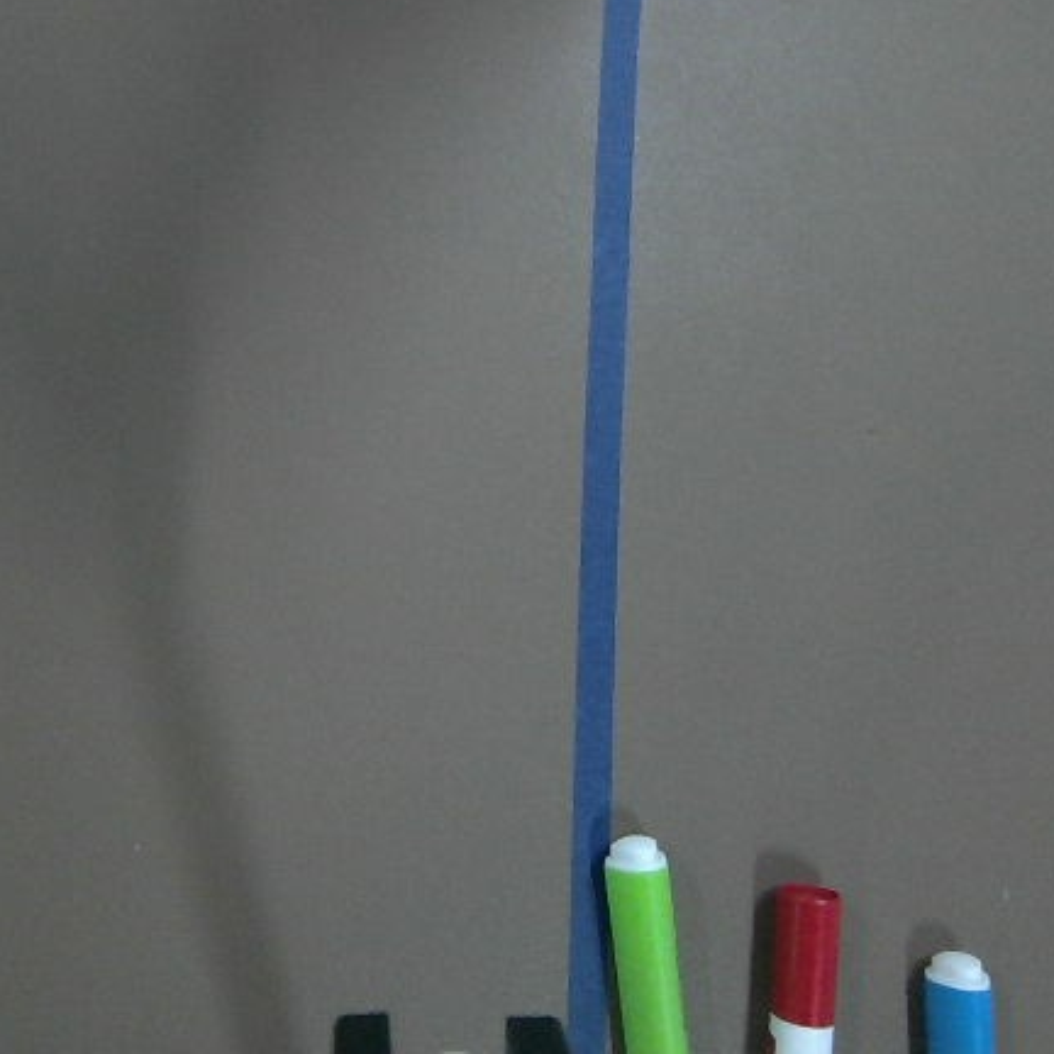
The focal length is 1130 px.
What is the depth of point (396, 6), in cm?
29.2
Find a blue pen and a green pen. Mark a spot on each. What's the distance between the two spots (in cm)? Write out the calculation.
Blue pen: pixel (960, 999), depth ≈ 27.8 cm
Green pen: pixel (635, 864), depth ≈ 27.2 cm
Offset in the image plane ≈ 8.9 cm
Depth offset = 27.8 − 27.2 = 0.6 cm
Distance = √(offset in the image plane² + depth offset²) = √(8.9² + 0.6²) = 8.9 cm
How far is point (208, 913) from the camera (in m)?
0.273
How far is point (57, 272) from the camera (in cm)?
27.9
